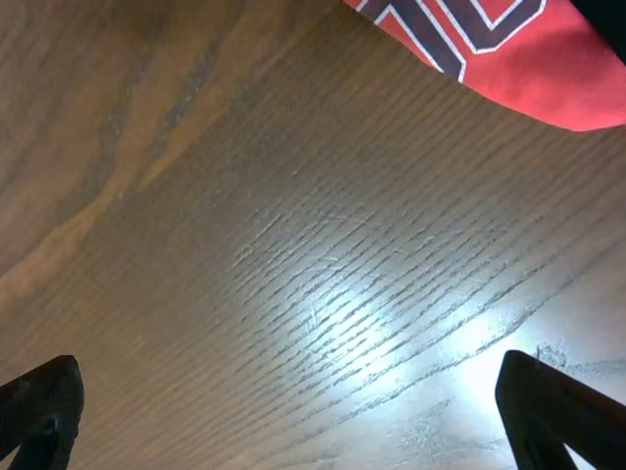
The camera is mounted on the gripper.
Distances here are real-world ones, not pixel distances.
Q: distance between the spot at pixel (398, 363) and the spot at pixel (489, 68)? A rough figure will do.
Answer:
approx 141 millimetres
I want to know how far the spot at pixel (591, 106) is from the camera. A rough figure will do.
Answer:
Approximately 159 millimetres.
Say how much deeper the spot at pixel (339, 381) sits than the spot at pixel (94, 84). A rough figure will do.
Answer:
That's about 41 millimetres.
Need depth of the spot at pixel (398, 363) from the camera. A rough figure will do.
Answer:
It's about 218 millimetres away.
